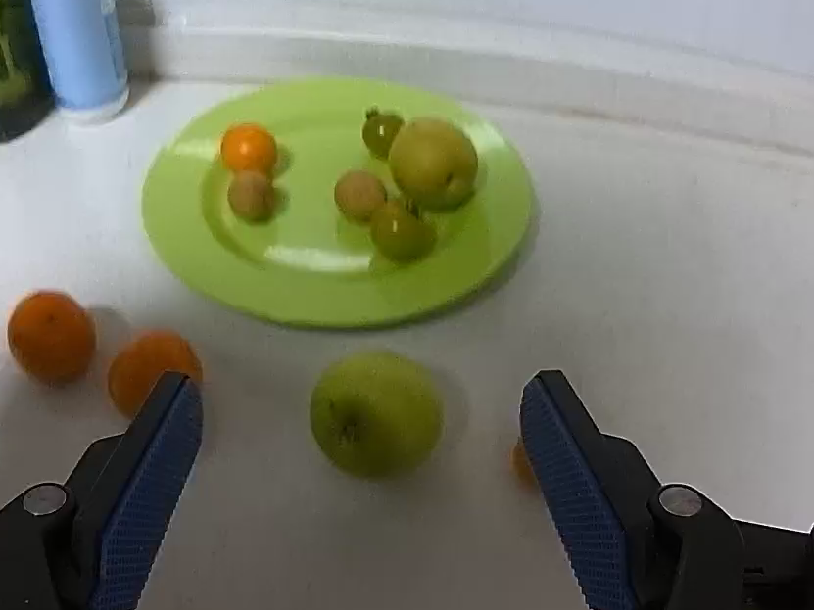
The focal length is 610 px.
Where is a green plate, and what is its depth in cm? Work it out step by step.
Pixel: (177, 219)
Edges: (141, 196), (537, 211)
Span in pixels = √((537 − 141)² + (211 − 196)²) = 396 px
True span ≈ 22.0 cm
Depth = focal length × true span / span in pixels = 610 × 22.0 / 396 = 33.9 cm
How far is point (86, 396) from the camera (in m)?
0.247
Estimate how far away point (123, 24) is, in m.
0.457
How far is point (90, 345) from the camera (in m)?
0.248
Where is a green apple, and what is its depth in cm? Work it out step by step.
Pixel: (376, 411)
Edges: (309, 415), (444, 415)
Span in pixels = 444 − 309 = 135 px
True span ≈ 4.9 cm
Depth = focal length × true span / span in pixels = 610 × 4.9 / 135 = 22.1 cm
